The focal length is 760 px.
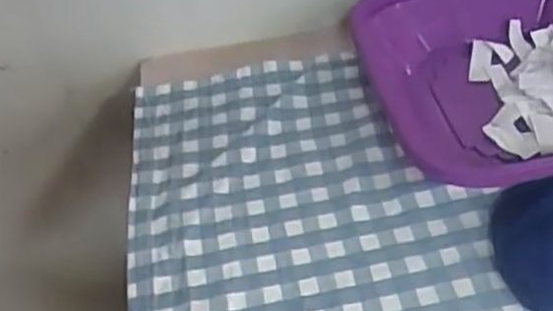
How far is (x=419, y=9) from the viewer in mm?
508

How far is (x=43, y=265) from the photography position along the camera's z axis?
0.69 m

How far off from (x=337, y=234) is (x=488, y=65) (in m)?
0.17

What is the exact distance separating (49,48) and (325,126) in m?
0.20

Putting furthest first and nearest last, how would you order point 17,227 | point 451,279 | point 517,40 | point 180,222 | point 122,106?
1. point 17,227
2. point 122,106
3. point 517,40
4. point 180,222
5. point 451,279

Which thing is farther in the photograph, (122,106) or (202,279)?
(122,106)

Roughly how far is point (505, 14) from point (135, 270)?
0.29 meters

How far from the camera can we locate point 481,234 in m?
0.40

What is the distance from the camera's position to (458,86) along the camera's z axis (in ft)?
1.60

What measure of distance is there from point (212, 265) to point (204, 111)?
129 mm

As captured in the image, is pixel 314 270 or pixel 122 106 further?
pixel 122 106

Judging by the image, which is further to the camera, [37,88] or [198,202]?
[37,88]

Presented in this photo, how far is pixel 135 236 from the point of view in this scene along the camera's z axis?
43.4 cm

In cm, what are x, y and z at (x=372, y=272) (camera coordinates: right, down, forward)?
(5.0, 6.1, 39.5)

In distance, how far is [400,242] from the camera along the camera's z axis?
1.335 ft

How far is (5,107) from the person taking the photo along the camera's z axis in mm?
575

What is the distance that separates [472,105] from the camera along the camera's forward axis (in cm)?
47.1

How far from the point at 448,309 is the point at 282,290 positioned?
0.276 ft

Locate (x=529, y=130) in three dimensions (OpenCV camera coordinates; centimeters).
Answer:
(15.4, -1.5, 45.3)

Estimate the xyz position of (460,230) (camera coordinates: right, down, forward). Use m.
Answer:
(0.099, 0.041, 0.408)

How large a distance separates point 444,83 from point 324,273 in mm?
164

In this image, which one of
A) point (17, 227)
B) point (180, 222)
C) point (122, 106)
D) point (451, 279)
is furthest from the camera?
point (17, 227)

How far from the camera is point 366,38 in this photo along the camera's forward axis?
511 mm
